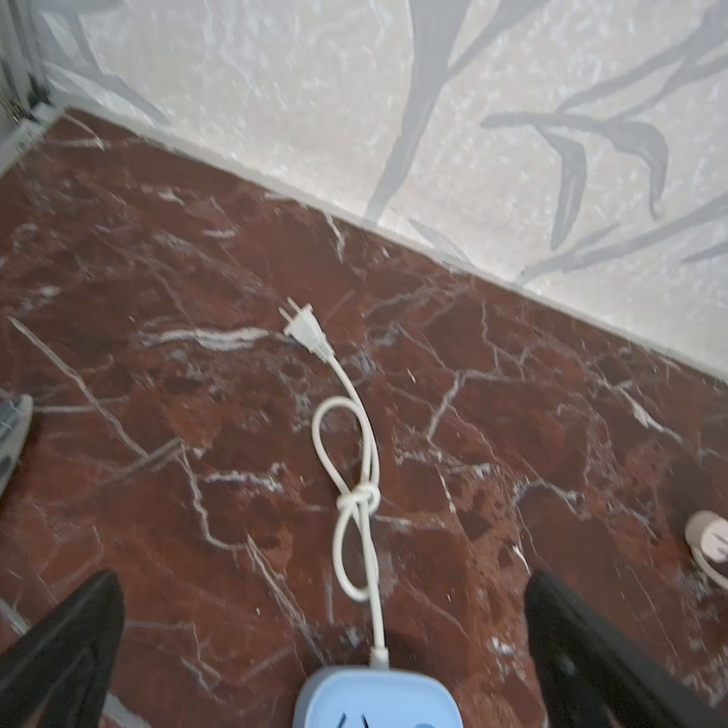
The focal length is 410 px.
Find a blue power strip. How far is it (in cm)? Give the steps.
Pixel: (346, 696)
Opposite edges: (298, 697), (452, 697)
Span in pixels = 452 - 298 = 154 px
Real span ~ 9.2 cm
Depth = focal length * real span / span in pixels = 410 * 9.2 / 154 = 24.5 cm
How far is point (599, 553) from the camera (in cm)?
35.2
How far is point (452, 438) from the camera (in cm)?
36.2
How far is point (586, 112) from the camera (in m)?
0.37
